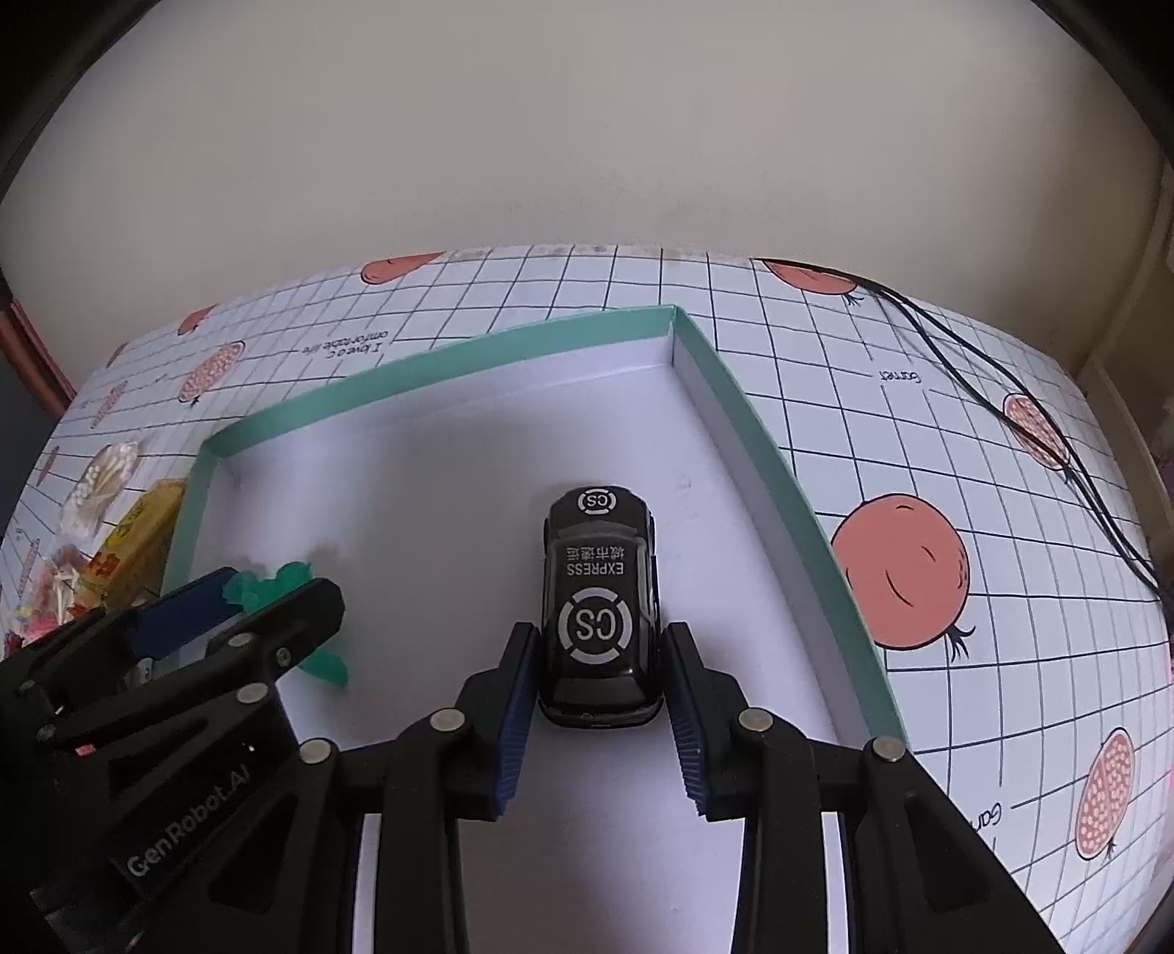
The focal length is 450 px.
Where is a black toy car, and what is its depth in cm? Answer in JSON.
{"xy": [601, 604], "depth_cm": 10.8}
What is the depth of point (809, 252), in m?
0.28
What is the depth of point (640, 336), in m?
0.18
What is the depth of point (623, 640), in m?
0.10
